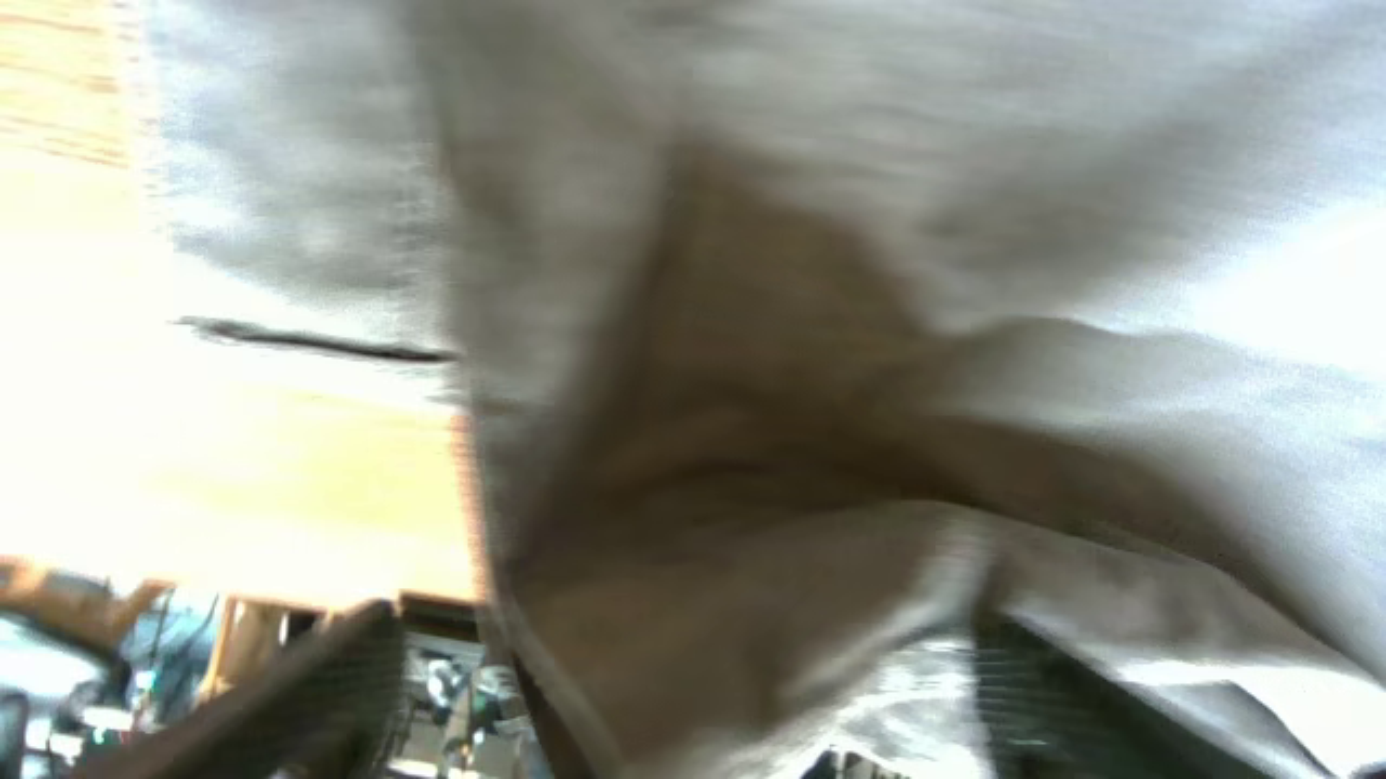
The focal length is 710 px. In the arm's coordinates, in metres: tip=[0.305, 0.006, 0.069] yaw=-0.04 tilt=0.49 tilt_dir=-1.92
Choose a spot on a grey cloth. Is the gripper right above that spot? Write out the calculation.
Grey cloth: at (917, 312)
Spot straight below the gripper: (755, 266)
Offset right in the image ≈ 0.033 m
Offset up in the image ≈ -0.008 m
Image right, in the arm's axes = (cos(yaw), sin(yaw)) = (cos(-0.04), sin(-0.04)) = (0.999, -0.040)
Image up, in the arm's axes = (-sin(yaw), cos(yaw)) = (0.040, 0.999)
Move = offset right * image right + offset up * image up = 0.033 * (0.999, -0.040) + (-0.008) * (0.040, 0.999) = (0.033, -0.009) m
Goal = tip + move = (0.305, 0.006) + (0.033, -0.009) = (0.338, -0.003) m
Length of the move = sqrt(0.033^2 + (-0.009)^2) = 0.034 m
Lined up (within 0.02 m)? 0.034 >= 0.02, so no
